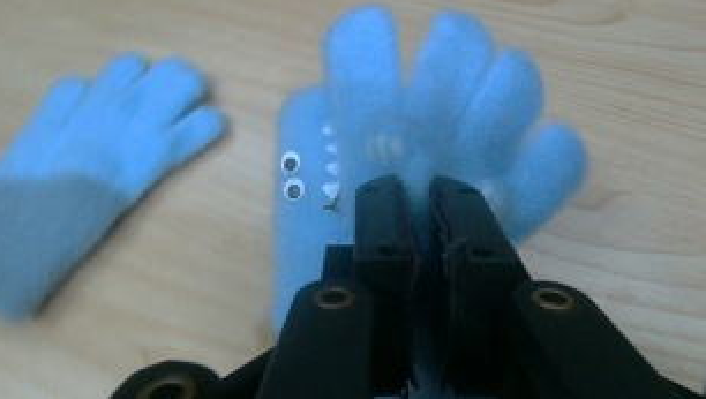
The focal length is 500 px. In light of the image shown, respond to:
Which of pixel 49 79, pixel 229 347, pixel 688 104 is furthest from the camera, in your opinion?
pixel 49 79

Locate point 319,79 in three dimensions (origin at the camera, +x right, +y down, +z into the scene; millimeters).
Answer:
(-16, -57, 238)

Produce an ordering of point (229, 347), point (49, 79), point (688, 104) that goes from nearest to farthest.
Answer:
point (229, 347)
point (688, 104)
point (49, 79)

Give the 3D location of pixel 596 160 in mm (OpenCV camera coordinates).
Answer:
(103, -17, 210)

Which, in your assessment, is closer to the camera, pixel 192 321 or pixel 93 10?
pixel 192 321

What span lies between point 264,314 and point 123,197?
7.7 centimetres

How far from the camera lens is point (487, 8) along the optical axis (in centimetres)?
24.9

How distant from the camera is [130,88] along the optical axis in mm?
228

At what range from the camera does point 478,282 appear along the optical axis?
76mm

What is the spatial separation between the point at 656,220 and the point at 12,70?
30.7 cm

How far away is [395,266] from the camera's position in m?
0.077

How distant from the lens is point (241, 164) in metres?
0.222

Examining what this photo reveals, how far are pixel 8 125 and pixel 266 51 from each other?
0.418ft

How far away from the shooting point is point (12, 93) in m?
0.248

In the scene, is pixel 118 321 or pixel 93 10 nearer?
pixel 118 321

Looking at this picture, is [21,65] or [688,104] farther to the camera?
[21,65]

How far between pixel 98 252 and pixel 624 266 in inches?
8.32

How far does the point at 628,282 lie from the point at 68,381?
215 mm

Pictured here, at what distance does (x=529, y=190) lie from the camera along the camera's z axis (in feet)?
0.497

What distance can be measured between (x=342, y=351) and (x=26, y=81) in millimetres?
259

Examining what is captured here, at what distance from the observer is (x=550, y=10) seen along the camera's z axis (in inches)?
9.66

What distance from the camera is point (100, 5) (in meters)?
0.269

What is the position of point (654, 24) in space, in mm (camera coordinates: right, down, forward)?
(146, -85, 237)
